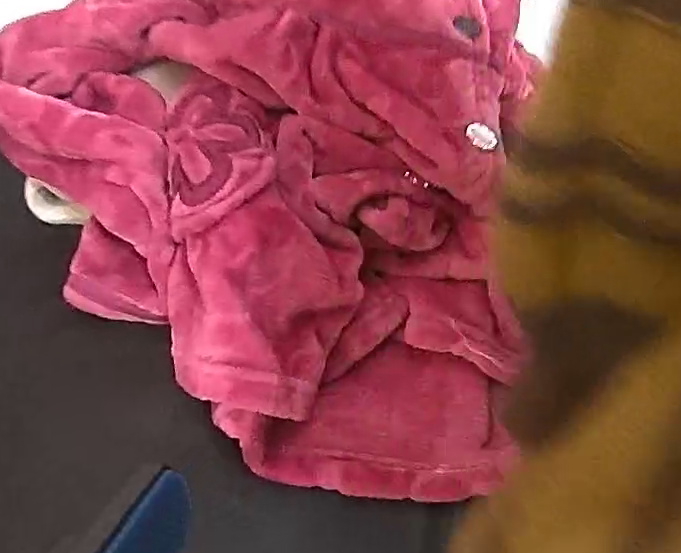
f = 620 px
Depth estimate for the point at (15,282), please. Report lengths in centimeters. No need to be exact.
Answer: 37 cm
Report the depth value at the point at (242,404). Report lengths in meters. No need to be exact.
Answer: 0.26 m
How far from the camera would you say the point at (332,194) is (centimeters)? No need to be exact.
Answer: 30 cm
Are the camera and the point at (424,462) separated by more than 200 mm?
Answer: Yes
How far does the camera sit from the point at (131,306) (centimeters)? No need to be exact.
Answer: 35 cm
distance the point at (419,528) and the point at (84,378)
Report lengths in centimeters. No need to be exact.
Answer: 20 cm
